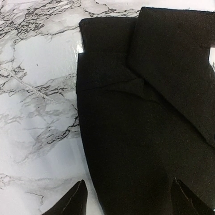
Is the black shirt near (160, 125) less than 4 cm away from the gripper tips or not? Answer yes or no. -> No.
